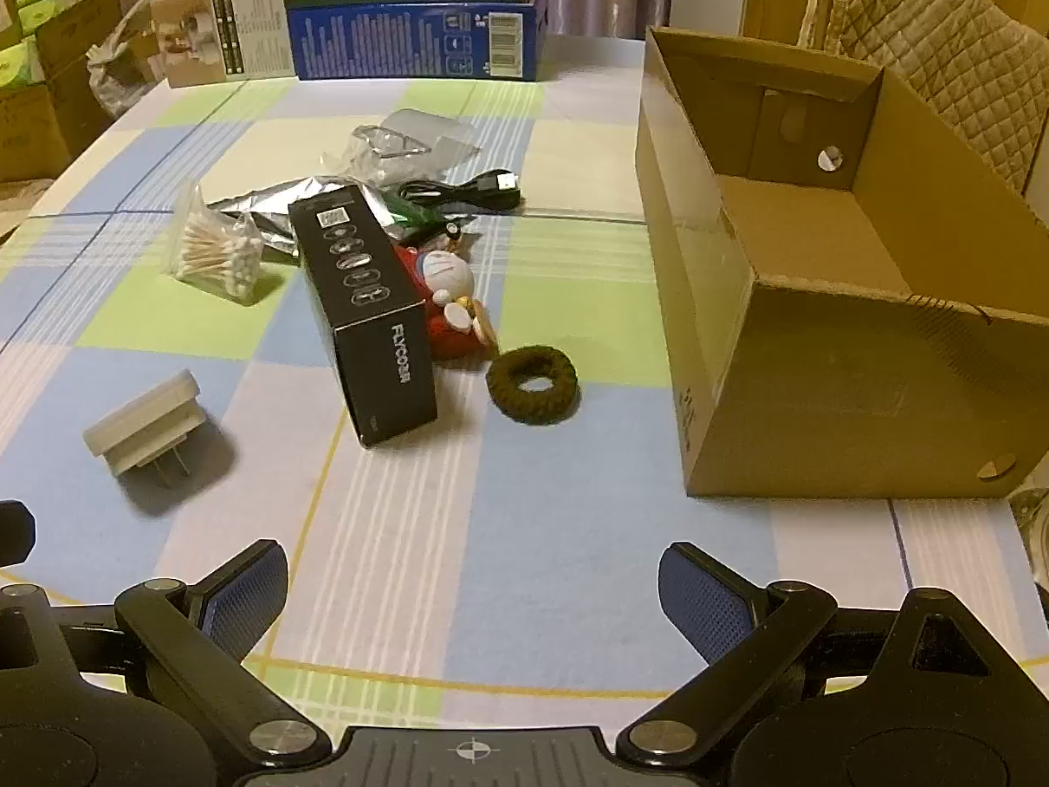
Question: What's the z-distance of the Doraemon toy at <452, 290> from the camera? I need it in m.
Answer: Close to 0.357 m.

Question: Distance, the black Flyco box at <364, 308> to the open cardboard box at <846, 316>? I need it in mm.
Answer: That's roughly 197 mm.

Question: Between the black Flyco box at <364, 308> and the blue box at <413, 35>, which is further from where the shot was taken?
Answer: The farther one is the blue box.

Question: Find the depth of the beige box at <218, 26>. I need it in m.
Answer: Maybe 0.633 m.

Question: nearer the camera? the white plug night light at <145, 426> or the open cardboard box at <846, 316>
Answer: The open cardboard box is in front.

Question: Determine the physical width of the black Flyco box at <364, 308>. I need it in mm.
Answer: 43 mm wide.

